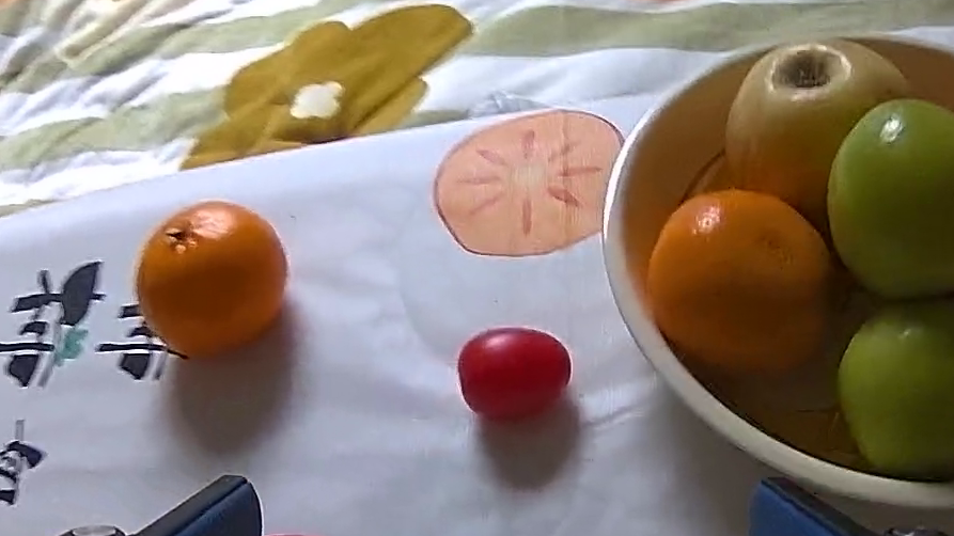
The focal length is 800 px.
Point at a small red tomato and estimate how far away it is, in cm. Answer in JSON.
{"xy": [516, 375], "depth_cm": 24.8}
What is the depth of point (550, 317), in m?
0.281
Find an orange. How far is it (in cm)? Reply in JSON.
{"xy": [213, 269], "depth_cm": 27.5}
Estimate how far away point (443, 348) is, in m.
0.283
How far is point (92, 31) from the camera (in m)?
0.908
